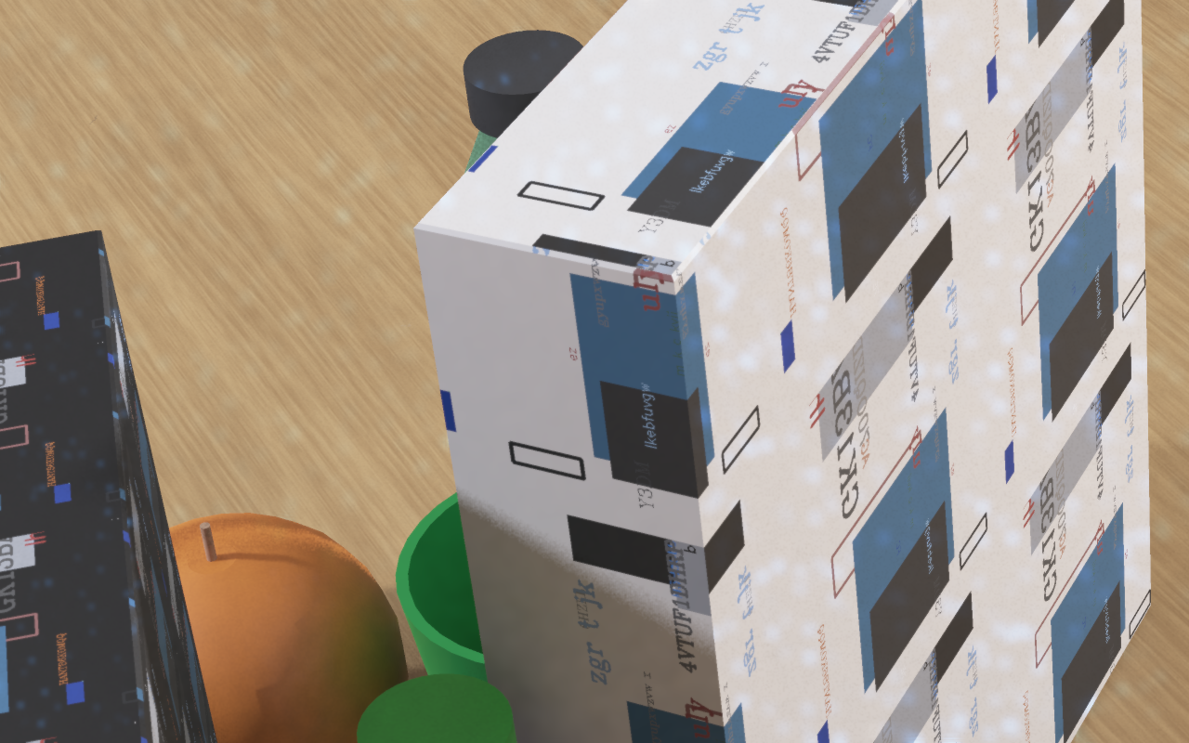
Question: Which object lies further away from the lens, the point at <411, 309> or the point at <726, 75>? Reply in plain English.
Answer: The point at <411, 309> lies farther out.

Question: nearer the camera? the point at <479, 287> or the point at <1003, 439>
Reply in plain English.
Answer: The nearer one is the point at <479, 287>.

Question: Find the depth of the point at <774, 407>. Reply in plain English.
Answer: Its depth is about 657 millimeters.

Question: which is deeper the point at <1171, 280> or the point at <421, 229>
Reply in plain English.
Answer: My answer is the point at <1171, 280>.

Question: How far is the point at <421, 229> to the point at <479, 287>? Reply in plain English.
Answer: Roughly 15 millimeters.

